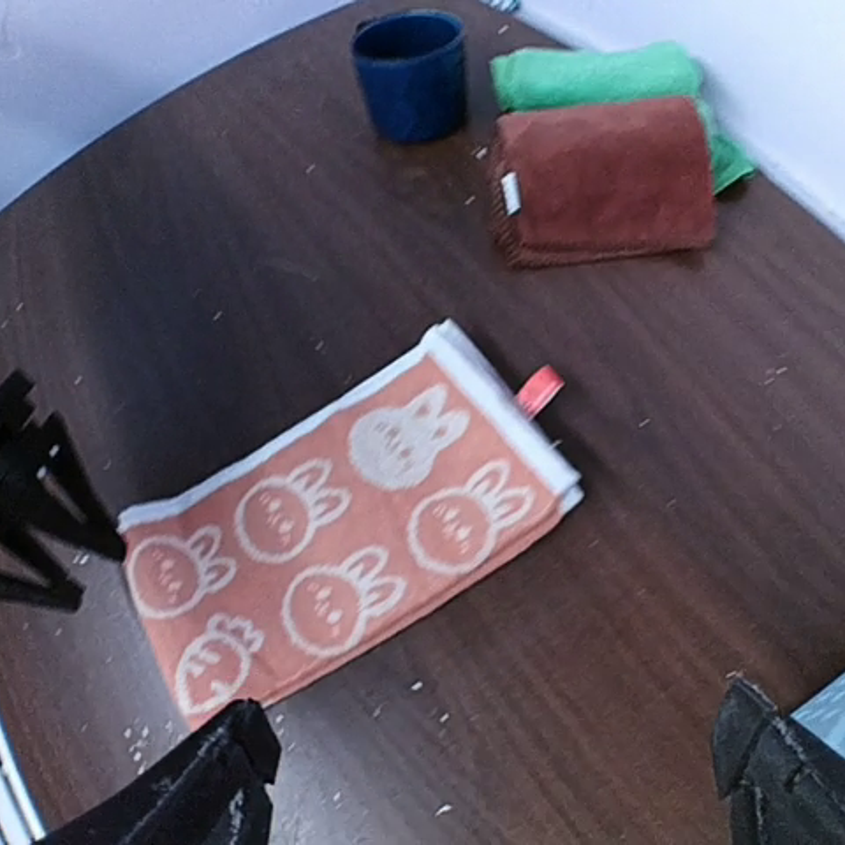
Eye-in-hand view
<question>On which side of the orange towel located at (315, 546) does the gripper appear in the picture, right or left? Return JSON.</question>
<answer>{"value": "right"}</answer>
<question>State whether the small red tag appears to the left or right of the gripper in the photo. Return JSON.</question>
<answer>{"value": "right"}</answer>
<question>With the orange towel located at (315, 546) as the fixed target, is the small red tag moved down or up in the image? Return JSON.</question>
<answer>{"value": "down"}</answer>
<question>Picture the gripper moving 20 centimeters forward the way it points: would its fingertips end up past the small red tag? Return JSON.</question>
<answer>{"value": false}</answer>
